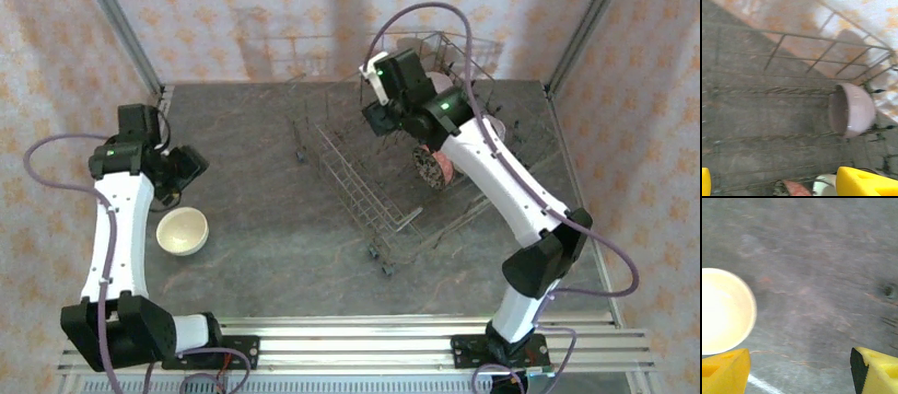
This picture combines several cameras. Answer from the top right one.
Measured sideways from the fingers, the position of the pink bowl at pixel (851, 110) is 14 cm right.
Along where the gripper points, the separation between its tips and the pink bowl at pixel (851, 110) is 22 cm.
